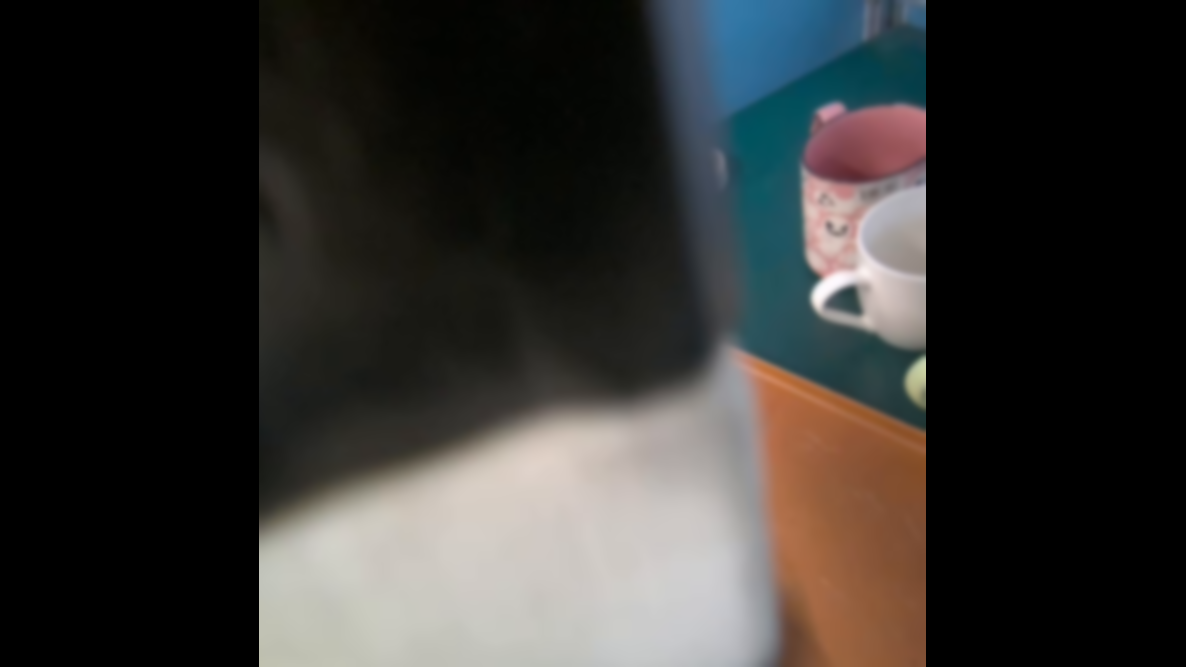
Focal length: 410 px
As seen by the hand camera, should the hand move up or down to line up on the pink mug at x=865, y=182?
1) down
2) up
2
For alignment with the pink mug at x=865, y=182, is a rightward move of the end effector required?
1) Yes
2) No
1
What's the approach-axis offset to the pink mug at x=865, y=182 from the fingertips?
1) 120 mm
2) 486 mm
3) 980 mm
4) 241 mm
4
